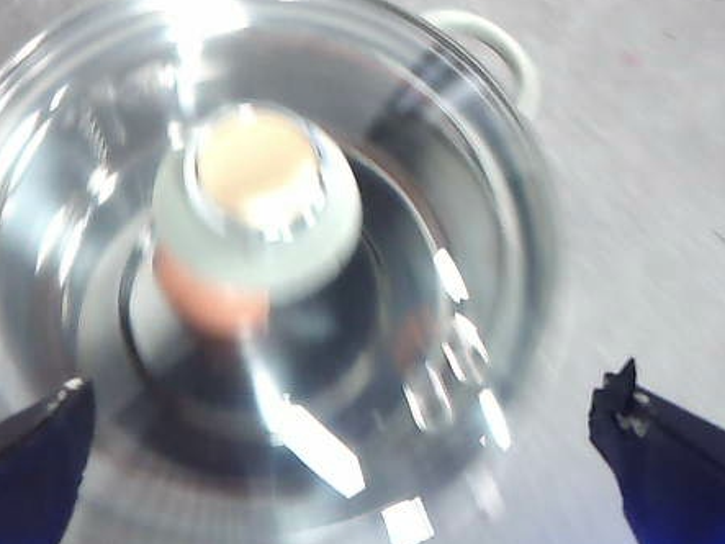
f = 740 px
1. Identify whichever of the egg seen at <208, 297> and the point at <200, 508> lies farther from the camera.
the egg seen at <208, 297>
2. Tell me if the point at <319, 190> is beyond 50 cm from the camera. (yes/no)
no
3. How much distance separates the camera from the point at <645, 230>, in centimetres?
around 47.0 cm
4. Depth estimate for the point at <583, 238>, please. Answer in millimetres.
around 463 mm
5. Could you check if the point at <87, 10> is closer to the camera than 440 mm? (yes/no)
yes
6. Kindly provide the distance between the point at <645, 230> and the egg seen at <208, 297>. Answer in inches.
around 12.2 in
